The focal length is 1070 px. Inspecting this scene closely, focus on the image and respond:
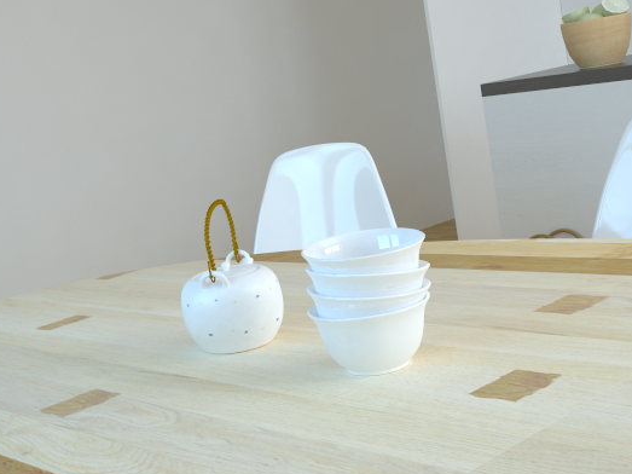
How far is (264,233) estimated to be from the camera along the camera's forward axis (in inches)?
108

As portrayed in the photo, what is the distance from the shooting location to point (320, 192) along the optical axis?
272 centimetres

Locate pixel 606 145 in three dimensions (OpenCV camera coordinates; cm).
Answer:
(83, -26, 312)

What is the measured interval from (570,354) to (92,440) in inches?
22.2

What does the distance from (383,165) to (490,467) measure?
212 inches

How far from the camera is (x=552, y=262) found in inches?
68.7

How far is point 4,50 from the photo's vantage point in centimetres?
467

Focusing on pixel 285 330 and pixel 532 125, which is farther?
pixel 532 125

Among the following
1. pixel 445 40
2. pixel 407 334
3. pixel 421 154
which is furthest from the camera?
pixel 421 154

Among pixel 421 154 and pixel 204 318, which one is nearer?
pixel 204 318

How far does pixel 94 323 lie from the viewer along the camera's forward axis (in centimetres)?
186

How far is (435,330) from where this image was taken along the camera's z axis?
1.45 meters

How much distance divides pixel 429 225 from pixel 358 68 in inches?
43.1

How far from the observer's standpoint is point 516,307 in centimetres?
150

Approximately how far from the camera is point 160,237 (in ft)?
17.2

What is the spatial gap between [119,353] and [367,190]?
3.85ft

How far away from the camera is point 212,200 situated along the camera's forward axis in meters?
5.46

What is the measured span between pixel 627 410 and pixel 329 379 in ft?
1.27

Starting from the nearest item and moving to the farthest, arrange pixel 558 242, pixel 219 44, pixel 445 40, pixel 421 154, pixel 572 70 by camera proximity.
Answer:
1. pixel 558 242
2. pixel 572 70
3. pixel 445 40
4. pixel 219 44
5. pixel 421 154

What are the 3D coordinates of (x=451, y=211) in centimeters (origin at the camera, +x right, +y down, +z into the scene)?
(85, -16, 674)

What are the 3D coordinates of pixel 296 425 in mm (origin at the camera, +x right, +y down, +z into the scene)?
(-21, 205, 1165)

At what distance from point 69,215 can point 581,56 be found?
8.54 ft

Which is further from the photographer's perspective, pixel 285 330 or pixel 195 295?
pixel 285 330
